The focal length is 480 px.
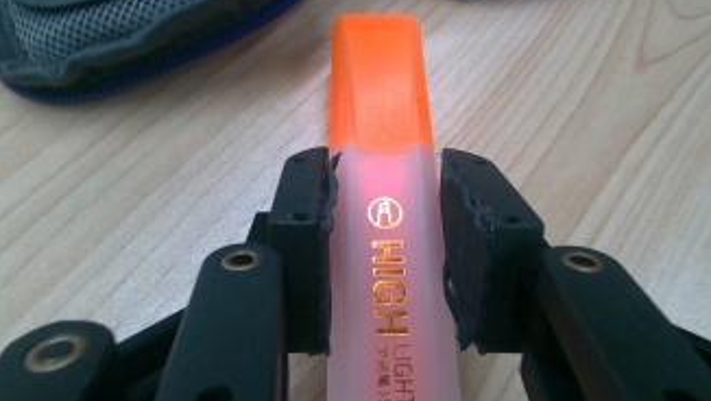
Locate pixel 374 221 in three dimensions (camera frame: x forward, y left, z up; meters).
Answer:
(0.097, -0.004, -0.004)

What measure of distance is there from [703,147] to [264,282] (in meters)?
0.137

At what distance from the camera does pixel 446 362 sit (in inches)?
3.40

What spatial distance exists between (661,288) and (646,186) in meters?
0.029

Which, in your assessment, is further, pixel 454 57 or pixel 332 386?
pixel 454 57

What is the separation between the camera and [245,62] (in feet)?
0.447

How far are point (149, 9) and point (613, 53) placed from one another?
0.137m

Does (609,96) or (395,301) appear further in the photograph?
(609,96)

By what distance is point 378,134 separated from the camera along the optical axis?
0.105 m

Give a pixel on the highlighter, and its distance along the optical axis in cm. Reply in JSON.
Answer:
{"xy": [382, 251], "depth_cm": 9.4}

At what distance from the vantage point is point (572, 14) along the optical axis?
15.4 cm

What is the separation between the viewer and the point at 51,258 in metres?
0.110

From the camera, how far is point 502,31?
5.84 inches

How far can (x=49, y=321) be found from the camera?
10.4 cm

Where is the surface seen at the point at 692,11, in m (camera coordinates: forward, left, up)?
(0.160, -0.115, 0.065)

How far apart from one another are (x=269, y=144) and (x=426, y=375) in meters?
0.071

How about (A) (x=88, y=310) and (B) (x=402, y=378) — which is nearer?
(B) (x=402, y=378)

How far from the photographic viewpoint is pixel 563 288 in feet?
0.220
